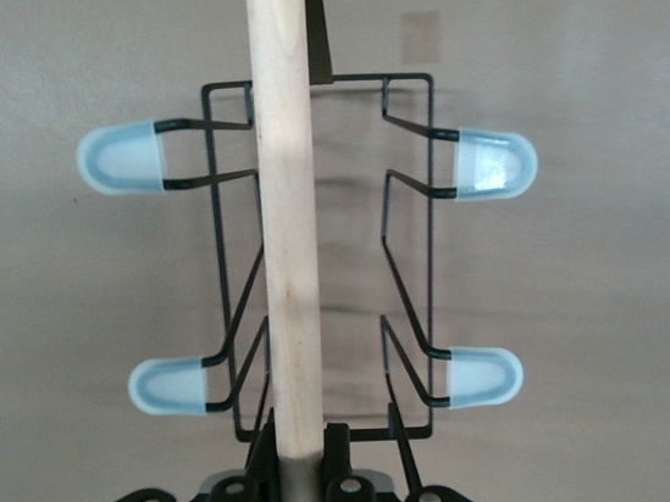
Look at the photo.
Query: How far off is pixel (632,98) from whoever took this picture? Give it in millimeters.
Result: about 295 millimeters
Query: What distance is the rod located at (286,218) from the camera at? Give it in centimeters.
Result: about 11.8 centimeters
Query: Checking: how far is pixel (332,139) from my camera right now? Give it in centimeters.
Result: about 31.0 centimeters
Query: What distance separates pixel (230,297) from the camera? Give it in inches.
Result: about 13.2 inches
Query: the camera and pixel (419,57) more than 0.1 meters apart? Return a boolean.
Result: true
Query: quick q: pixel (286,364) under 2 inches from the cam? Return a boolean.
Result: false
